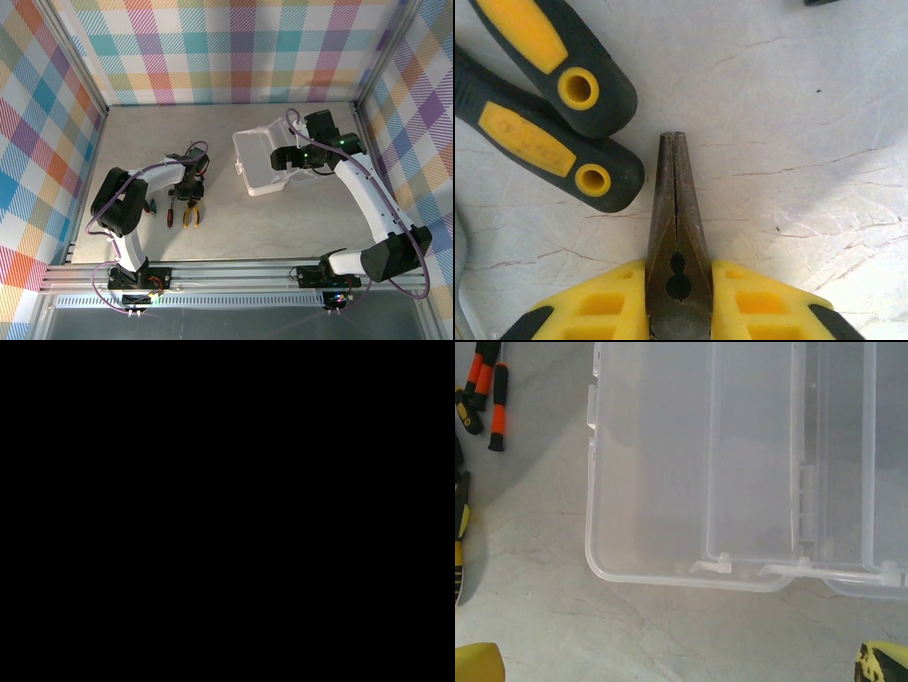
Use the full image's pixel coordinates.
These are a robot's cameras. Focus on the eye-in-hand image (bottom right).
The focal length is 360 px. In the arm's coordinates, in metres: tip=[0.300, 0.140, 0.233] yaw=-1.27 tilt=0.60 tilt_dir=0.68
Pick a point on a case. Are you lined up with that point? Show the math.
Case: at (685, 445)
Going straight down, the gripper lands at: (739, 590)
Gap right in the picture ~ -0.045 m
Gap up in the picture ~ 0.129 m
Picture right, in the arm's axes = (cos(yaw), sin(yaw)) = (cos(-1.27), sin(-1.27)) = (0.296, -0.955)
Picture up, in the arm's axes = (-sin(yaw), cos(yaw)) = (0.955, 0.296)
Move = gap right * picture right + gap up * picture up = -0.045 * (0.296, -0.955) + 0.129 * (0.955, 0.296) = (0.110, 0.081) m
Target = tip + move = (0.300, 0.140) + (0.110, 0.081) = (0.410, 0.221) m
Distance to move = sqrt(0.110**2 + 0.081**2) = 0.137 m
Lined up (within 0.02 m)? 0.137 >= 0.02, so no
